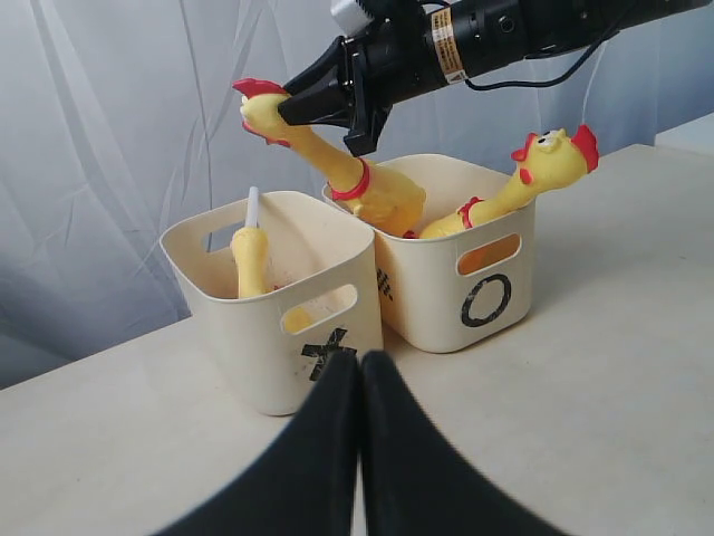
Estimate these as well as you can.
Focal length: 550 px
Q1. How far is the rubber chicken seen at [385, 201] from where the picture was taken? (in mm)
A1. about 582mm

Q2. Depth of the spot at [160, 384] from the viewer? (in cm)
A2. about 61.7cm

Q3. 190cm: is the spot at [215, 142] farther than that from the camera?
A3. no

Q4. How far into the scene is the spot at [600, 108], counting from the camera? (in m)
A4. about 1.093m

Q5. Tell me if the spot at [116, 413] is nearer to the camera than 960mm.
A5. yes

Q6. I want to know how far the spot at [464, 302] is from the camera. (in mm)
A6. about 557mm

